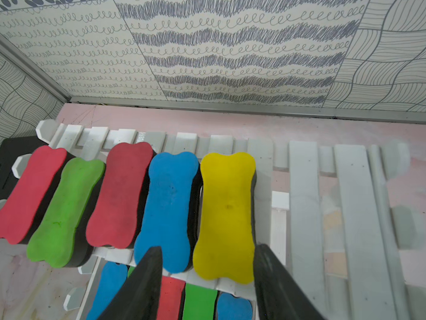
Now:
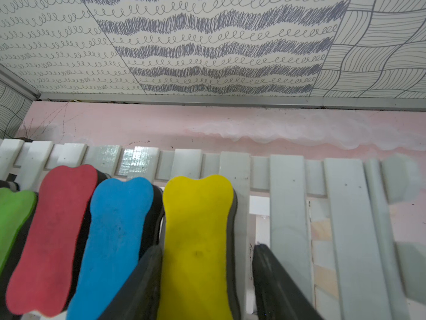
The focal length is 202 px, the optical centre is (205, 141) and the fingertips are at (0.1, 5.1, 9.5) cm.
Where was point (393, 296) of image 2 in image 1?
[388, 246]
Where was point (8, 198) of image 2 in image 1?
[83, 164]
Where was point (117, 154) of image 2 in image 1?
[162, 138]
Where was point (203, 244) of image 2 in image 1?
[232, 200]
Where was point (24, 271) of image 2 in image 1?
[99, 216]
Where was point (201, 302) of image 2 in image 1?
[232, 240]
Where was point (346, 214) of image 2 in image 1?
[352, 187]
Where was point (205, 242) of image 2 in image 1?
[234, 198]
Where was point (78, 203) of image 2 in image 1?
[138, 169]
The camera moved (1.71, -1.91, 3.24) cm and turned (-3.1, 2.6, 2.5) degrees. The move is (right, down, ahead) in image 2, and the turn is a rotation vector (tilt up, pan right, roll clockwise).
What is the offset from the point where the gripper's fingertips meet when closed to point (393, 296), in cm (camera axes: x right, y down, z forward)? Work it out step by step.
In image 1: (388, 246)
Lens distortion: small
Without the rotation = (388, 246) rotated by (3.1, -2.6, -2.5) degrees = (372, 222)
Disparity in y = 222 − 296 = -74 px
Pixels from centre = 222 − 141 = 81 px
Depth = (focal length × move down − pixels from centre × move ahead) ÷ disparity = (202 × (-1.91) − 81 × 3.24) ÷ (-74) = (-385.82 − 262.44) ÷ (-74) = -648.26 ÷ (-74) = 8.8 cm
Right of the camera ≈ 8.2 cm
Down from the camera ≈ 6.3 cm
From the fingertips = (right, down, depth) − fingertips = (8.2, 6.3, 8.8) − (0.1, 5.1, 9.5) = (8.1, 1.2, -0.7) cm
Would closing now pinch that exact spot? no
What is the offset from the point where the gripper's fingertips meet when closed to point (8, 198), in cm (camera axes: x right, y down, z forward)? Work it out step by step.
In image 1: (83, 164)
Lens distortion: small
Without the rotation = (83, 164) rotated by (3.1, -2.6, -2.5) degrees = (72, 159)
Disparity in x = 72 − 8 = 64 px
Pixels from centre = 72 − 205 = -133 px
Depth = (focal length × move right − pixels from centre × move ahead) ÷ disparity = (202 × 1.71 − (-133) × 3.24) ÷ 64 = (345.42 − (-430.92)) ÷ 64 = 776.34 ÷ 64 = 12.1 cm
Right of the camera ≈ -11.8 cm
Down from the camera ≈ 3.2 cm
From the fingertips = (right, down, depth) − fingertips = (-11.8, 3.2, 12.1) − (0.1, 5.1, 9.5) = (-11.9, -1.9, 2.6) cm
Would closing now pinch that exact spot? no
